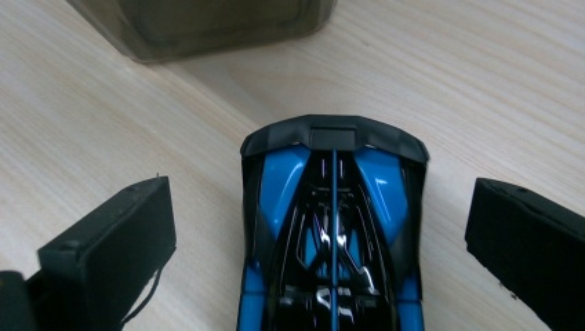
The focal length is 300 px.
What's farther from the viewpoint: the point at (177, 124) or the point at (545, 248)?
The point at (177, 124).
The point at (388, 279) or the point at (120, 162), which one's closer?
The point at (388, 279).
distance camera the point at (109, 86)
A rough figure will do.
16 cm.
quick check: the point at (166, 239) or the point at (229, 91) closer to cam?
The point at (166, 239).
